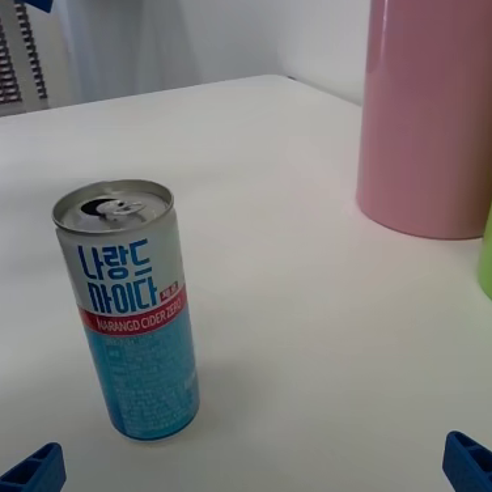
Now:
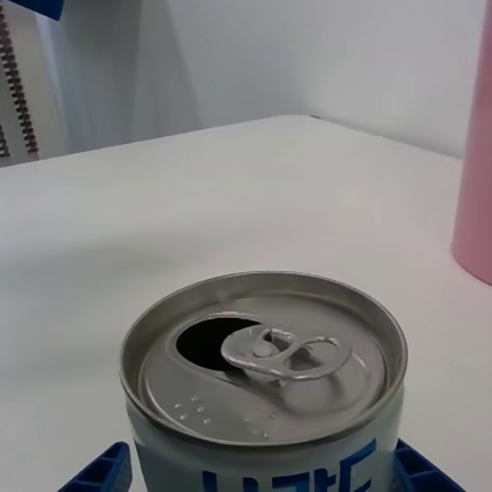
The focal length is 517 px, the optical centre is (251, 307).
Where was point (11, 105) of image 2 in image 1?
[23, 52]
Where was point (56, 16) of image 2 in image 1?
[47, 8]
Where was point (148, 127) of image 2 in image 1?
[152, 79]
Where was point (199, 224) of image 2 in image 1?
[167, 168]
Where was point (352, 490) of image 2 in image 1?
[139, 260]
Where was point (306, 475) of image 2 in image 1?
[115, 247]
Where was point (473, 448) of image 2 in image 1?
[311, 316]
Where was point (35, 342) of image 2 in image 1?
[34, 247]
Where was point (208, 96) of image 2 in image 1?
[204, 52]
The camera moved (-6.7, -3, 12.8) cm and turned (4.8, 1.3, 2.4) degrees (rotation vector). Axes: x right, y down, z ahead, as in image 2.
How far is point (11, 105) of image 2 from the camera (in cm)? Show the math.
Match in image 1: (23, 52)
Lens distortion: small
Without the rotation = (23, 52) rotated by (-4.8, -1.3, -2.4) degrees = (8, 111)
Disparity in y = 111 - 105 = 6 px, too small to triangulate
Depth ≈ 183.0 cm
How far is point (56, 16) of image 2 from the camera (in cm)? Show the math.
Match in image 1: (47, 8)
Lens distortion: too large to triangulate
Depth ≈ 28.5 cm
